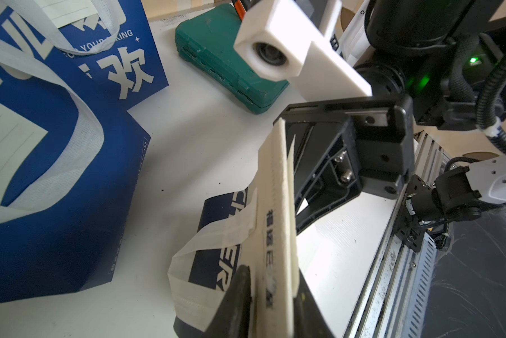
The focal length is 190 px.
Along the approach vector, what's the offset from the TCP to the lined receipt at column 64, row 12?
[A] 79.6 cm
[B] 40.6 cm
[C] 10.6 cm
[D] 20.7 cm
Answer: D
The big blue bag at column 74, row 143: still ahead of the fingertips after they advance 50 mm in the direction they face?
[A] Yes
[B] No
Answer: A
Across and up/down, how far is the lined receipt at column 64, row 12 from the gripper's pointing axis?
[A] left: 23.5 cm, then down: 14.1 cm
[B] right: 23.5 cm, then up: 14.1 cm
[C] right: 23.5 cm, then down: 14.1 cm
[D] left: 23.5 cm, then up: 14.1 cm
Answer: D
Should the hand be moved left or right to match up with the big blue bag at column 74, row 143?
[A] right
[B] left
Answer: B
